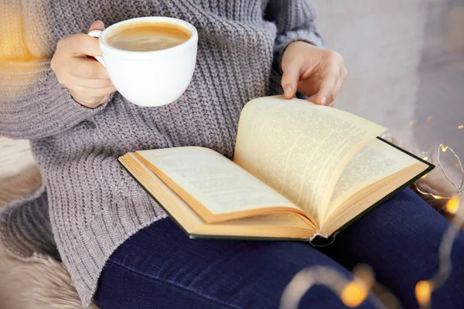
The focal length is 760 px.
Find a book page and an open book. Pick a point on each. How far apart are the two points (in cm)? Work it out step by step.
Book page: pixel (213, 179), depth ≈ 72.7 cm
Open book: pixel (279, 174), depth ≈ 76.1 cm
Difference across the image ≈ 6.6 cm
Depth difference = 76.1 - 72.7 = 3.4 cm
Total distance = √(difference across the image² + depth difference²) = √(6.6² + 3.4²) = 7.4 cm
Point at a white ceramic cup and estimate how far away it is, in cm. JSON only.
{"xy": [150, 66], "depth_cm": 64.6}
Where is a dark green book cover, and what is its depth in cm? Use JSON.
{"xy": [318, 239], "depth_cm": 78.2}
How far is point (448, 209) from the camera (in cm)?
88.3
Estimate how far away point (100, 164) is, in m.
0.802
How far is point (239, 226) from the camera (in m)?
0.669
